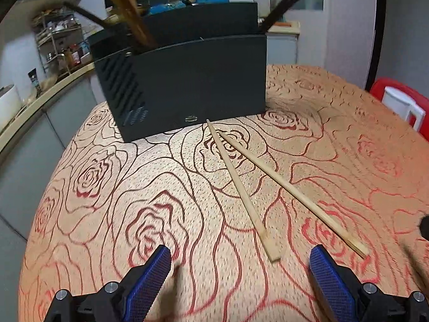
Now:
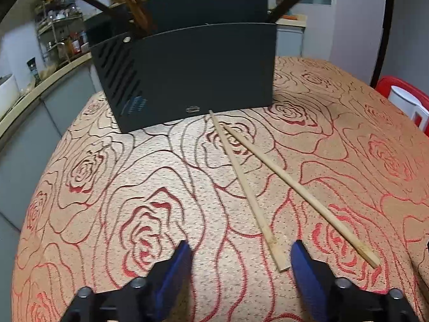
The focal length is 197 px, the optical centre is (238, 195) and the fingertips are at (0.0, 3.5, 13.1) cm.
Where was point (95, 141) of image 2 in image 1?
[100, 150]
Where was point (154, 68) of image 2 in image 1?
[154, 81]
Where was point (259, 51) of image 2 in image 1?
[250, 62]
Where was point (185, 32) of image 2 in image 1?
[182, 47]
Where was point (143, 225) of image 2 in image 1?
[147, 224]
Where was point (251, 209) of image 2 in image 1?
[245, 207]
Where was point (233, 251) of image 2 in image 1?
[229, 244]
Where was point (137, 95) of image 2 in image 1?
[139, 106]
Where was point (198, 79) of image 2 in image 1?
[195, 90]
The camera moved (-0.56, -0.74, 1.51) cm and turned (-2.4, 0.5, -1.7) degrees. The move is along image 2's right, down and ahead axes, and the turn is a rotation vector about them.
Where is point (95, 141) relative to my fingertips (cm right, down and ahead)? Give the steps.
Same point in image 1: (100, 150)
Lens distortion: too large to triangulate
Depth by eye ~ 21.5 cm
Right of the camera ~ -20.2 cm
Down from the camera ~ -7.6 cm
Offset = (right, down, depth) - fingertips = (-20.2, -7.6, 21.5) - (0.0, 3.5, 13.1) = (-20.2, -11.1, 8.4) cm
If I closed now, would that point be between the fingertips? no
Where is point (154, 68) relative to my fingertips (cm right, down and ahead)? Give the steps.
Same point in image 1: (154, 81)
Lens distortion: too large to triangulate
Depth by eye ~ 16.5 cm
Right of the camera ~ -9.1 cm
Down from the camera ~ -13.6 cm
Offset = (right, down, depth) - fingertips = (-9.1, -13.6, 16.5) - (0.0, 3.5, 13.1) = (-9.1, -17.1, 3.4) cm
If I closed now, would that point be between the fingertips? no
